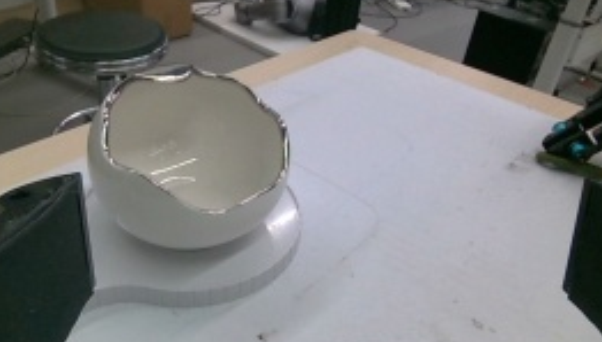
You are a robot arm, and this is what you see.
Camera-to-pixel (410, 154) range?
Answer:
about 518 millimeters
For my depth test, please say which of pixel (306, 72) and pixel (26, 5) is the farther object.
Answer:
pixel (26, 5)
Give me the range from the camera to the eggshell-shaped bowl seen at (187, 168).
Answer:
about 369 millimeters
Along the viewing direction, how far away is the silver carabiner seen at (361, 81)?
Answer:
not in the image
